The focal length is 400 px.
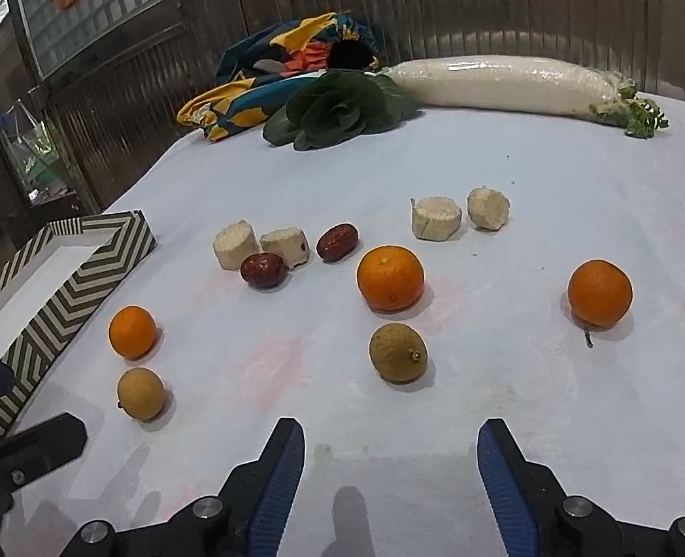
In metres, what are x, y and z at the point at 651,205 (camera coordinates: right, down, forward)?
(0.229, -0.064, 0.235)

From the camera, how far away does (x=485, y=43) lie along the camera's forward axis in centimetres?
55.6

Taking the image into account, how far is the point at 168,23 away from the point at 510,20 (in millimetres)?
663

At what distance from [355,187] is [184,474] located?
0.248m

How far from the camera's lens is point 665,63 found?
16.94 inches

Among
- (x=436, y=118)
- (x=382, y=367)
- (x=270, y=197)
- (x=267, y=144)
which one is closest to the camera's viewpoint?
(x=382, y=367)

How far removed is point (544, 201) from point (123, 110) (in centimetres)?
101.6

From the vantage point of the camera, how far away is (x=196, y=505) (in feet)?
0.237

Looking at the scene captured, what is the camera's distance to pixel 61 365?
0.242 m

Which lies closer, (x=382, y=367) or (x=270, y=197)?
(x=382, y=367)

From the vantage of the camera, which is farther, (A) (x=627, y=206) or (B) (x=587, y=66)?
(B) (x=587, y=66)

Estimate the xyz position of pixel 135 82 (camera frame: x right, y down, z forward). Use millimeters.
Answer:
(-507, -485, 803)

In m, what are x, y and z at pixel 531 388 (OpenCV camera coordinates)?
(0.079, 0.045, 0.152)

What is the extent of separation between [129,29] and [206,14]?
229mm

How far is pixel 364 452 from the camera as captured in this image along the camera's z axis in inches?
5.86

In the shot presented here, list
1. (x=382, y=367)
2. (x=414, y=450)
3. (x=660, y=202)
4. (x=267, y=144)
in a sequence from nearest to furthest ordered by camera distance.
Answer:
(x=414, y=450) < (x=382, y=367) < (x=660, y=202) < (x=267, y=144)

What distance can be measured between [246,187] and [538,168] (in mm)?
269

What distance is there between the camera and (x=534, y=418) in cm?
14.1

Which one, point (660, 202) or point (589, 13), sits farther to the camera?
point (589, 13)

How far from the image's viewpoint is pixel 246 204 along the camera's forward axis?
353 mm

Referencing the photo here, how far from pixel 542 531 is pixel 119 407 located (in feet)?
0.714

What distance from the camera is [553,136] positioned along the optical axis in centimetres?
34.7

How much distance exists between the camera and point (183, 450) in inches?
6.59
